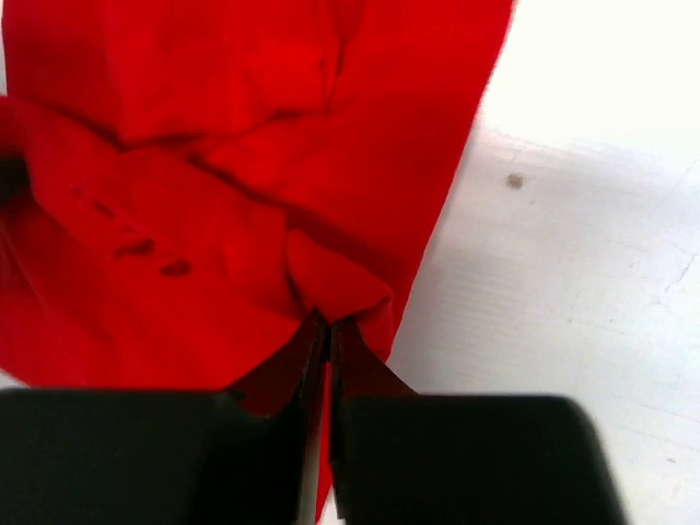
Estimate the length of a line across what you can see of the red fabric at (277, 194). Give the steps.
Real size ≈ 17.6 cm
Endpoints: (33, 194), (445, 194)
Size in pixels = 445 - 33 = 412 px
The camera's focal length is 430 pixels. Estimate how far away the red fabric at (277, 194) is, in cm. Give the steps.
Distance = focal length × real size / size in pixels = 430 × 17.6 / 412 = 18.4 cm
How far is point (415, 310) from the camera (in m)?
0.198
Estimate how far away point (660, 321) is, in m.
0.176
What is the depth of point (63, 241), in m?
0.203
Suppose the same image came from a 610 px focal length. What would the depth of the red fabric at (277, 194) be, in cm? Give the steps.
Distance = focal length × real size / size in pixels = 610 × 17.6 / 412 = 26.1 cm
